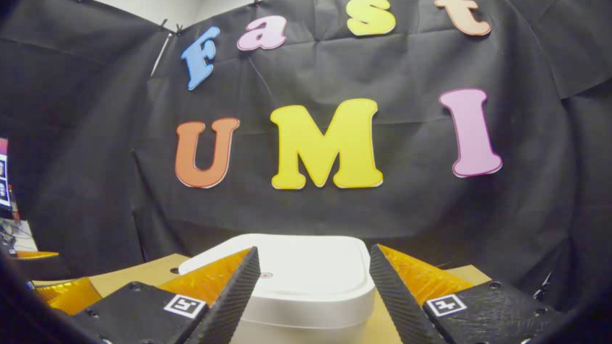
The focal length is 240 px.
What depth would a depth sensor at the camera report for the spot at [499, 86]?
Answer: 0.489 meters
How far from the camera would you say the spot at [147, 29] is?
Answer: 0.899 meters
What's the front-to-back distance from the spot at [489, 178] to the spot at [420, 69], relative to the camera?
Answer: 0.095 meters
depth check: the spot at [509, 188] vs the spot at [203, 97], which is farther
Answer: the spot at [203, 97]
